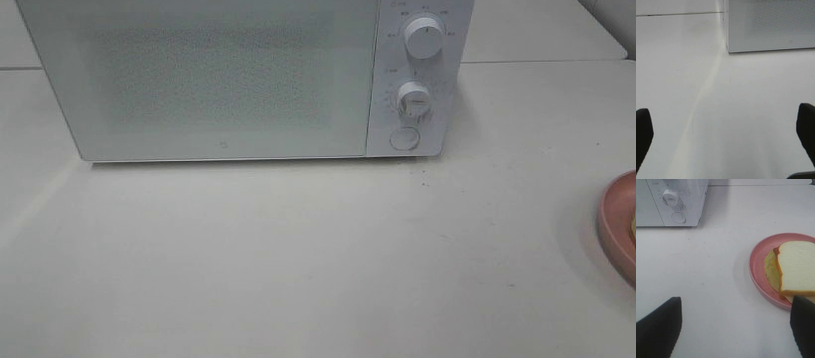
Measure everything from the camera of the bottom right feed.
A straight line from the spot at 732,254 to the sandwich seen at 805,269 would be 7.0 inches long.
The camera is separated from the spot at 748,205 by 23.3 inches.
Seen from the camera, the round pink plate seen at 756,259 lies at a depth of 17.2 inches.
The extra depth of the sandwich seen at 805,269 over the spot at 802,316 is 10.2 inches.
From the lens, the spot at 779,265 is about 14.8 inches away.
From the viewpoint of this photo, the spot at 663,310 is 3.9 inches away.
The z-distance from the camera to the spot at 758,259 is 17.2 inches.
